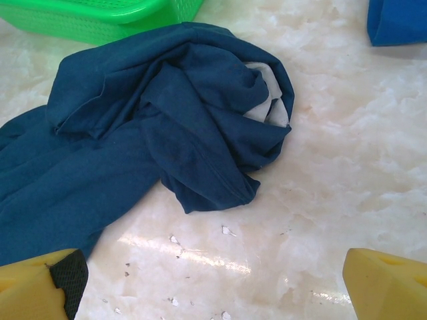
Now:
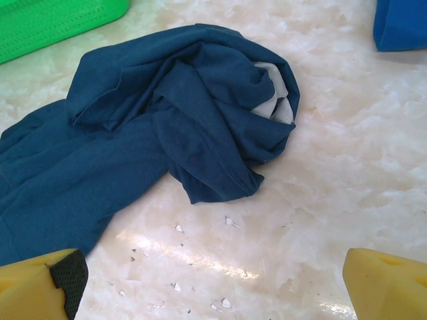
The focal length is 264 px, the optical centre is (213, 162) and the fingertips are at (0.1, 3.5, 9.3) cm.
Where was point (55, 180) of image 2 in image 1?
[40, 194]
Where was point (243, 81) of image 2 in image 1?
[235, 85]
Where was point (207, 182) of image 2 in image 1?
[201, 192]
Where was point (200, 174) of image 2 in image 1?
[194, 184]
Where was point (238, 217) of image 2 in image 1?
[235, 226]
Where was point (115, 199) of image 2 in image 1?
[104, 212]
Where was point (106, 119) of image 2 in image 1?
[91, 127]
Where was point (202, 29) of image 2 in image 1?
[189, 29]
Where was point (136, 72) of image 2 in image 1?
[121, 77]
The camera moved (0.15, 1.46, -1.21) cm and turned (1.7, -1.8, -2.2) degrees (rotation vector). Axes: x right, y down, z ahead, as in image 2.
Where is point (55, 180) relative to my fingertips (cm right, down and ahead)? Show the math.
Same point in image 1: (40, 194)
Lens distortion: small
Corrected for the turn = (40, 194) rotated by (-1.7, 1.8, 2.2) degrees = (50, 195)
Parallax in y = 195 - 180 = 15 px
Pixels from centre = 195 - 162 = 33 px
Depth = (focal length · move down - pixels from centre · move ahead) / parallax = (264 · 1.46 - 33 · (-1.21)) / 15 = (385.44 - (-39.93)) / 15 = 425.37 / 15 = 28.4 cm
Right of the camera ≈ -17.3 cm
Down from the camera ≈ 1.9 cm
From the fingertips = (right, down, depth) - fingertips = (-17.3, 1.9, 28.4) - (0.1, 3.5, 9.3) = (-17.4, -1.6, 19.1) cm
Is that point where the fingertips would close? no
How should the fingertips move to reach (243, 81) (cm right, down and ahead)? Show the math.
Same point in image 1: (235, 85)
Lens distortion: small
Corrected for the turn = (235, 85) rotated by (-1.7, 1.8, 2.2) degrees = (246, 94)
Parallax in y = 94 - 81 = 13 px
Pixels from centre = 94 - 162 = -68 px
Depth = (focal length · move down - pixels from centre · move ahead) / parallax = (264 · 1.46 - (-68) · (-1.21)) / 13 = (385.44 - 82.28) / 13 = 303.16 / 13 = 23.3 cm
Right of the camera = (x - centre x) · depth / focal length = (243 - 213) · 23.3 / 264 = 2.6 cm
Down from the camera = (y - centre y) · depth / focal length = (81 - 162) · 23.3 / 264 = -7.1 cm
From the fingertips = (right, down, depth) - fingertips = (2.6, -7.1, 23.3) - (0.1, 3.5, 9.3) = (2.5, -10.6, 14.0) cm
Is that point where the fingertips would close? no
